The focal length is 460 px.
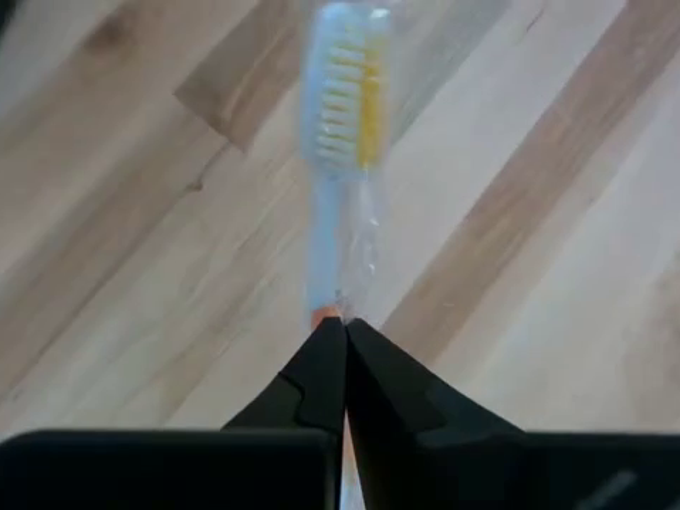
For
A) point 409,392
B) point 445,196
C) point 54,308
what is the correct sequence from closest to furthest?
1. point 409,392
2. point 54,308
3. point 445,196

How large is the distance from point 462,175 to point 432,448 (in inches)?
6.81

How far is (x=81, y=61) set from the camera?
0.19 meters

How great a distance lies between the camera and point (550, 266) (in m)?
0.21

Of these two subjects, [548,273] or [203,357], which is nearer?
[203,357]

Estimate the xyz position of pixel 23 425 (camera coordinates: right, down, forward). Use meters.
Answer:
(-0.122, 0.066, 0.166)

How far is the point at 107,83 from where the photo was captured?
188mm

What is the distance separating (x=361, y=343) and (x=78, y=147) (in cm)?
15.9

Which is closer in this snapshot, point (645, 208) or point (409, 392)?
point (409, 392)

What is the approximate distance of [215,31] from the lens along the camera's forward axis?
19.9cm

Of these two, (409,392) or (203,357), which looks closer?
(409,392)

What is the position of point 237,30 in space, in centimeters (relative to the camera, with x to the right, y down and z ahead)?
(-4.6, -10.0, 20.1)

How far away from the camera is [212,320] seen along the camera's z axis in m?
0.18

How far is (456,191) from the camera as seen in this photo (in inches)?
8.24

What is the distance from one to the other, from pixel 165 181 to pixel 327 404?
0.493ft

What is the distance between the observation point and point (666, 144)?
0.758 ft

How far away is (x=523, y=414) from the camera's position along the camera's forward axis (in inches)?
7.91

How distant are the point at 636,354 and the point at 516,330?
0.06 m

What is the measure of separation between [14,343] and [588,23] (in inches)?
11.60

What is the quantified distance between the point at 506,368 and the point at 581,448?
0.18m

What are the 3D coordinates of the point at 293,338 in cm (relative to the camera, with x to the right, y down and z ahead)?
(-2.0, 3.4, 18.8)

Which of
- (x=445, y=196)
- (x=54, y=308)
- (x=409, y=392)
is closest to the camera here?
(x=409, y=392)

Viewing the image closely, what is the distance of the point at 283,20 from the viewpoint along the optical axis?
0.675 ft
